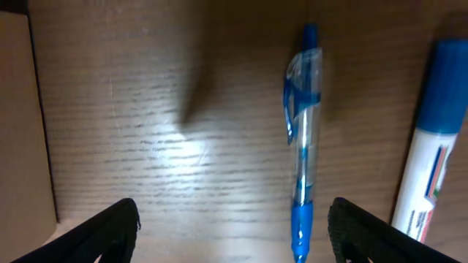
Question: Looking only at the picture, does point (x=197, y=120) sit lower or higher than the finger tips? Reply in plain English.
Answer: In the picture, point (x=197, y=120) appears higher than the finger tips.

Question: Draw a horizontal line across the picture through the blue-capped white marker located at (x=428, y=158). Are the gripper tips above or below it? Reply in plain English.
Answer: In the picture, the gripper tips are below the blue-capped white marker located at (x=428, y=158).

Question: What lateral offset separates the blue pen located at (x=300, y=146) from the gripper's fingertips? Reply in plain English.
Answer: 34mm right, roughly.

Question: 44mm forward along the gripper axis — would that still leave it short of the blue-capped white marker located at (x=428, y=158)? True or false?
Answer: False.

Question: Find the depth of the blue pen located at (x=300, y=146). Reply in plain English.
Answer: Roughly 117mm from the viewpoint.

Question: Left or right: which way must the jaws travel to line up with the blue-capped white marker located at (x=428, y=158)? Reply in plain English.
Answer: Right, no doubt.

